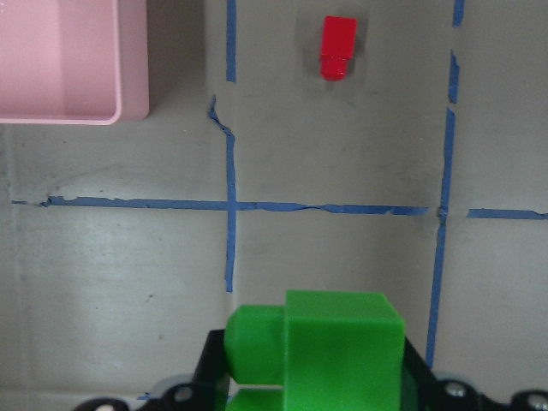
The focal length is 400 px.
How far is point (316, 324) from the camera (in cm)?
12.7
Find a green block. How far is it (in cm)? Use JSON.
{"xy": [331, 347], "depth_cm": 12.7}
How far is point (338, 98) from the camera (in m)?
0.43
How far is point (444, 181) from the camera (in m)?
0.44
